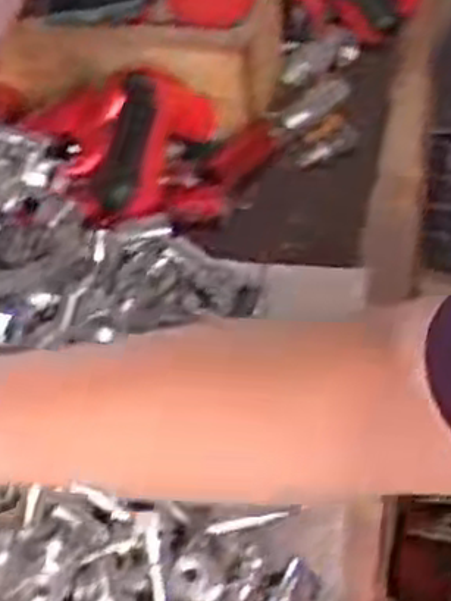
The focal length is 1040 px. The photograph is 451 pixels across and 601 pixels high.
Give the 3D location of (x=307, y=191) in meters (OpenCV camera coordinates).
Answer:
(0.061, -0.080, 0.775)

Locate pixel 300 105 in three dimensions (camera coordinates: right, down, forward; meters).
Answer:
(0.060, -0.154, 0.835)

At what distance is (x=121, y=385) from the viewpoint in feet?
1.42

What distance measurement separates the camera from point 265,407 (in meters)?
0.44

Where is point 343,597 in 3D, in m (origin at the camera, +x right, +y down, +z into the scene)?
(0.060, 0.152, 0.526)

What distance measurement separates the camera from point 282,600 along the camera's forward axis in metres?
0.52

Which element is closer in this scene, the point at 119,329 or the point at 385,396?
the point at 385,396

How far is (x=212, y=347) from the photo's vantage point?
1.482 ft

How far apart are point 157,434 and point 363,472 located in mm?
92

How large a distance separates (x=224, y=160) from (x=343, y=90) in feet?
0.49

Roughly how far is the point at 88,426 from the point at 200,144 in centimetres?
41.8

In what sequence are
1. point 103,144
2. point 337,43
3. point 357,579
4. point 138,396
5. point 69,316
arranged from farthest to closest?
1. point 337,43
2. point 103,144
3. point 69,316
4. point 357,579
5. point 138,396

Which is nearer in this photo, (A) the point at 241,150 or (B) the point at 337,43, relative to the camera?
(A) the point at 241,150

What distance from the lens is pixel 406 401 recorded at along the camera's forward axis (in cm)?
44.2

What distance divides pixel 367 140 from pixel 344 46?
14.3 centimetres

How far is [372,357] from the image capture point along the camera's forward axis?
0.45 m

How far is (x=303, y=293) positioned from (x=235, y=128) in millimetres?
178

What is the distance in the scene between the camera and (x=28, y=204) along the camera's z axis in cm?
72.4

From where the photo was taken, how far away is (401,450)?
17.62 inches

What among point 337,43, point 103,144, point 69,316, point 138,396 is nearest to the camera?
point 138,396

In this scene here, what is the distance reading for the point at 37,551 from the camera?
0.49m

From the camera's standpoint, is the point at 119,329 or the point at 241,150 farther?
the point at 241,150

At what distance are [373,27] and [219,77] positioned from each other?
0.17m
